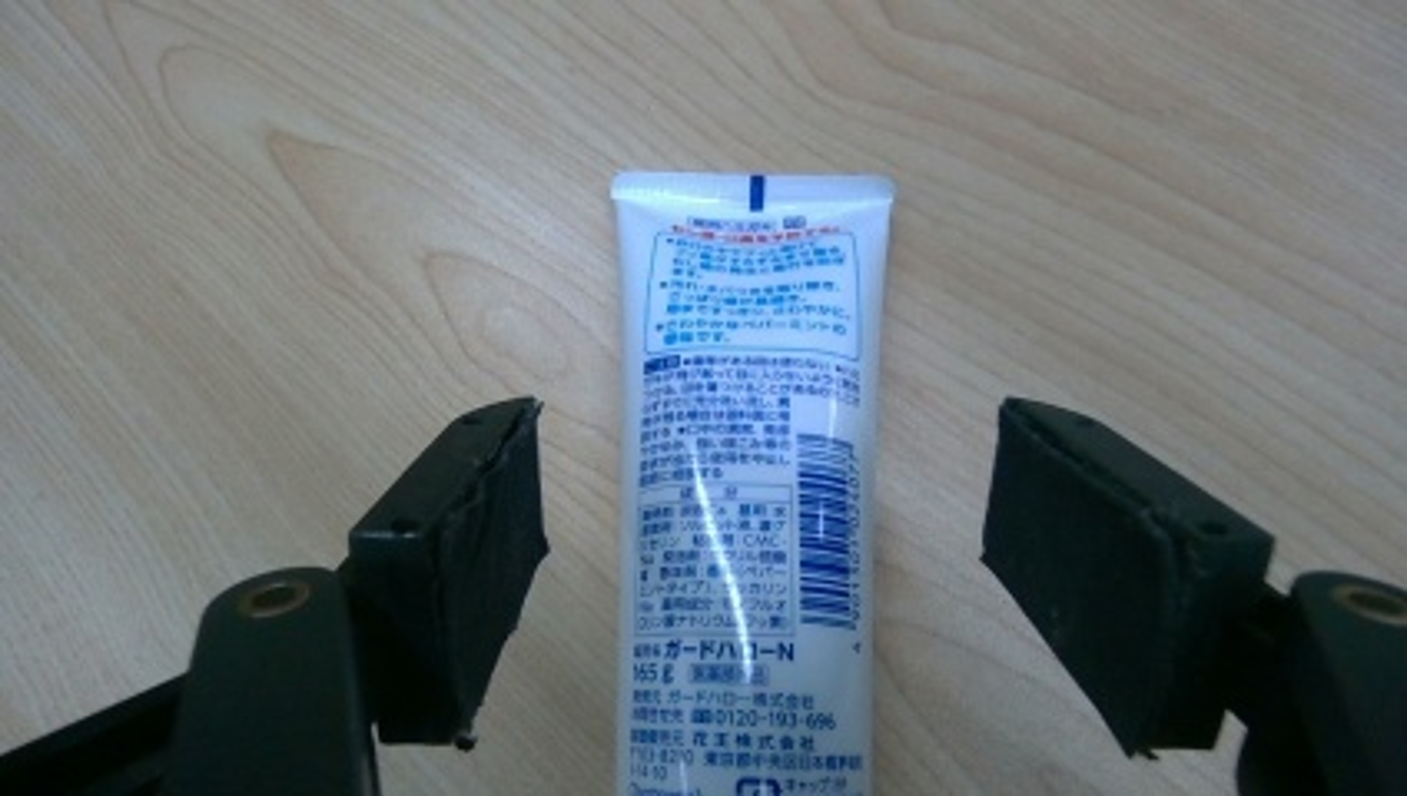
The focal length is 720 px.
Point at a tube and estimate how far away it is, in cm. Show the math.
Pixel: (748, 548)
Edges: (625, 484), (867, 484)
Apparent size = 867 - 625 = 242 px
Actual size ≈ 4.2 cm
Distance = focal length * actual size / apparent size = 720 * 4.2 / 242 = 12.5 cm
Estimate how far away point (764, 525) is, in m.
0.116
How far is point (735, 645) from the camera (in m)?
0.108
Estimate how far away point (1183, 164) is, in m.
0.164
